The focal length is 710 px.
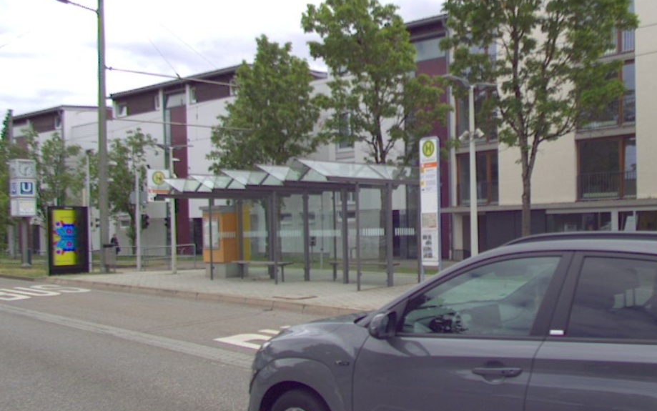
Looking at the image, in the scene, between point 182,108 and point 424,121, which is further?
point 182,108

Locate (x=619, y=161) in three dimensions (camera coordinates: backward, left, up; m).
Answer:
(-29.08, -12.26, 1.84)

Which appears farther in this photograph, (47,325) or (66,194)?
(66,194)

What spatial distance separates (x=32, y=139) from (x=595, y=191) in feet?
136

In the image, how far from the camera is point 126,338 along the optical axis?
1173 centimetres

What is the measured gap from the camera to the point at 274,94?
1182 inches

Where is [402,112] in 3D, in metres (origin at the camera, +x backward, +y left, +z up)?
(-28.28, -2.97, 3.57)

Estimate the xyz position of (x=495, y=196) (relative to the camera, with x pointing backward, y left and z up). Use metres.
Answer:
(-34.13, -8.14, 0.44)

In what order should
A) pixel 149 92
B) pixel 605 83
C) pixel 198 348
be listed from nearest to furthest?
pixel 198 348
pixel 605 83
pixel 149 92

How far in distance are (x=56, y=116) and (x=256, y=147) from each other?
2708cm

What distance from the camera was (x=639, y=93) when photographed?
2559 cm

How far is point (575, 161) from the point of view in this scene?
91.0ft

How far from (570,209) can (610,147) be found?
4815mm

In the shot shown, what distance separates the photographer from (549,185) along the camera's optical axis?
28525 mm

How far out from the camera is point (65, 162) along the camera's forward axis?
2209 inches

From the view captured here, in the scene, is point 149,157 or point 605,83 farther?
point 149,157

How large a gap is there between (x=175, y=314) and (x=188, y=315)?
1.54ft

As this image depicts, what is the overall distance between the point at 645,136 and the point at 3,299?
21554mm

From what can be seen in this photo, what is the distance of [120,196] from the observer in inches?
1783

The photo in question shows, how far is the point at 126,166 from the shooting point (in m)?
50.8

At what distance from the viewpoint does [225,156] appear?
37.8 meters

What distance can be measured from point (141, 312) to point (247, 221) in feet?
20.3

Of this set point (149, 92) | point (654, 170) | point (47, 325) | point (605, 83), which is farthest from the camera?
point (149, 92)
